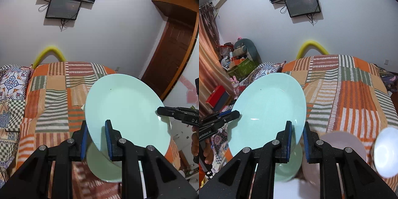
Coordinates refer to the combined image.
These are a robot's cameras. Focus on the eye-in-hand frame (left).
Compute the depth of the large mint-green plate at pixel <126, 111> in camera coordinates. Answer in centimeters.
~16.8cm
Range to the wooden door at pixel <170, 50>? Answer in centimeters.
~139.3cm
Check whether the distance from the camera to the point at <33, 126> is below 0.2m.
No
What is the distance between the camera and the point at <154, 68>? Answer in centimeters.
~186.0cm
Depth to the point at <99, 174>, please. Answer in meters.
~0.180m
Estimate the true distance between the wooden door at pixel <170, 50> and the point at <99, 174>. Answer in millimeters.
~2323mm
